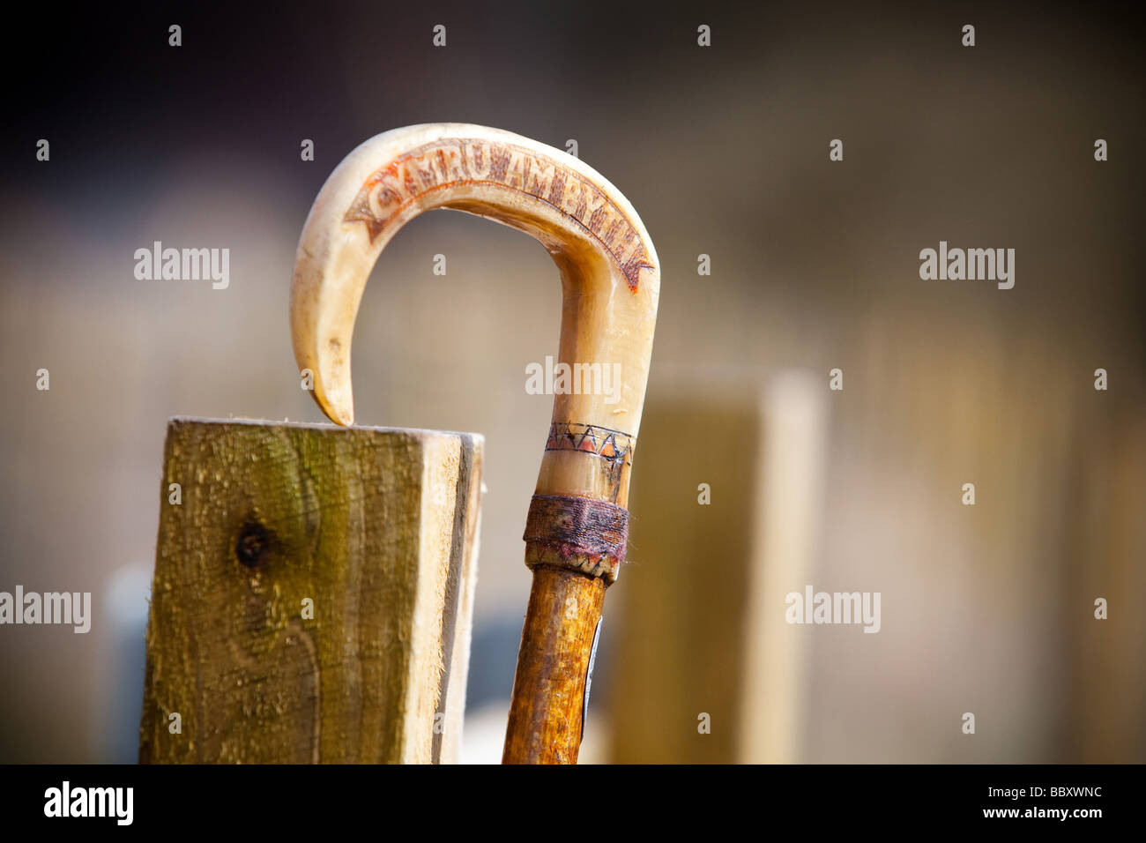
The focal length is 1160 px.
Q1. Tell me how far into the scene the leather binding wrap at x=576, y=534 sits, measured from the camera. Give it in cm.
A1. 33.9 cm

Q2. Report the depth value at the walking stick at x=589, y=349. Give it in cm.
A2. 34.9 cm

Q3. How much distance separates the camera from point x=372, y=532, in cm?
A3. 28.4 cm

